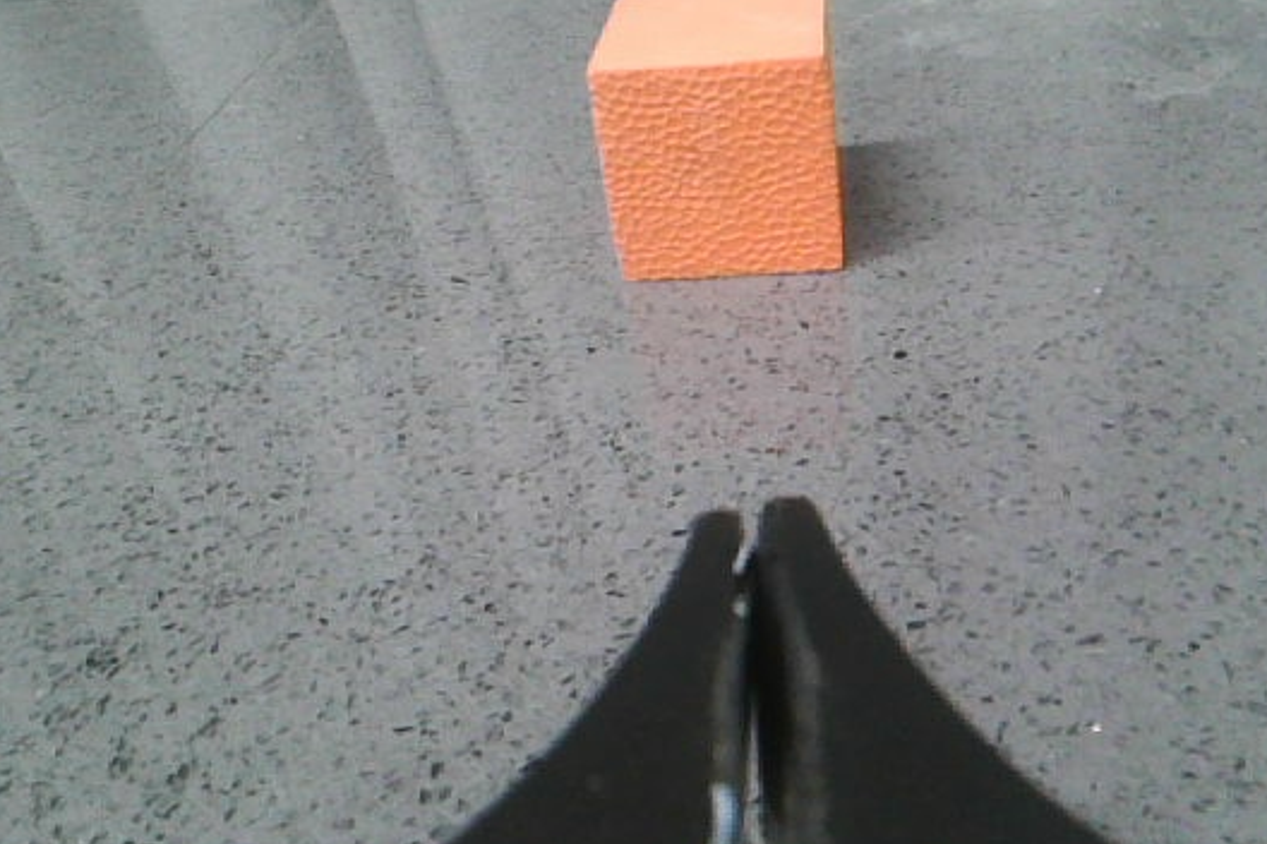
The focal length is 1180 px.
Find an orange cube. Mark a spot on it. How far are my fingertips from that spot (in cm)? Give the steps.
Where the fingertips would meet: pixel (780, 595), depth ~ 11.7 cm
Orange cube: pixel (706, 77), depth ~ 28.2 cm
Ahead = object depth - fingertip depth = 28.2 - 11.7 = 16.5 cm
Right of the fingertips ~ -1.3 cm
Down from the fingertips ~ -7.8 cm
Total distance = sqrt(ahead**2 + right**2 + down**2) = sqrt(16.5**2 + (-1.3)**2 + (-7.8)**2) = 18.3 cm
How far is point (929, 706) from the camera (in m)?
0.08
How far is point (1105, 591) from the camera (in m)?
0.20
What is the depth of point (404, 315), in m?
0.31
